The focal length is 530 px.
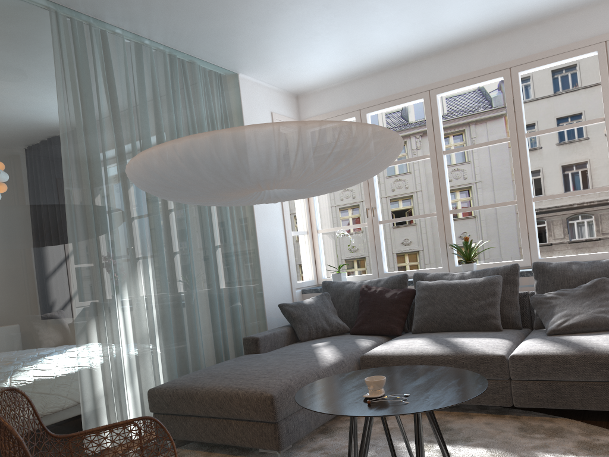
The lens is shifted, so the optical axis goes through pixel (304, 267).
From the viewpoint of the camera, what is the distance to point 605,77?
13.1 feet

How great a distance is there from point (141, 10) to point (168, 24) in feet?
0.84

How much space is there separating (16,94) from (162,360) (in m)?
1.85

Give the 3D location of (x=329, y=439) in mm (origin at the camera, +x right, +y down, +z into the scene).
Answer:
(146, 1014, 3113)

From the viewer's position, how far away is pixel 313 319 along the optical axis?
4.30 meters

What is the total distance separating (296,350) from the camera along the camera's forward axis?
12.5ft

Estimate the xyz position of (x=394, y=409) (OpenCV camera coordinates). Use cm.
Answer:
(34, 54, 200)

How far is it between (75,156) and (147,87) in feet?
2.82

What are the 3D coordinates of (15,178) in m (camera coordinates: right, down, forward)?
(-1.57, -0.48, 2.86)

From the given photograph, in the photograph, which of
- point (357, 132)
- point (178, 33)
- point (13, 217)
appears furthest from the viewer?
point (178, 33)

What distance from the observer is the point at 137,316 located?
11.4 feet

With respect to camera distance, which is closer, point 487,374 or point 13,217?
point 13,217

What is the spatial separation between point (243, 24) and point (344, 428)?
2.84 metres

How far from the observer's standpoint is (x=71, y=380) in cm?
302

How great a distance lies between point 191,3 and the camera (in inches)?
132

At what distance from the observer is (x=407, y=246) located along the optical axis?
63059 millimetres

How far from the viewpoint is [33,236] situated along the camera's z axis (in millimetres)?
2911

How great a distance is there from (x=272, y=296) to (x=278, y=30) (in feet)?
7.20

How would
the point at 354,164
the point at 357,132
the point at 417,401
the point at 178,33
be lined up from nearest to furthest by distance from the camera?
the point at 417,401
the point at 357,132
the point at 354,164
the point at 178,33

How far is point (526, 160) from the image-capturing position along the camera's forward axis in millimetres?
4322

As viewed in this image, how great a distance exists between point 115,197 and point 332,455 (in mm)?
2090

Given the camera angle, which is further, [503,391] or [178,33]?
[178,33]

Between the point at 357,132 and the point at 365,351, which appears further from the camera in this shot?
the point at 365,351
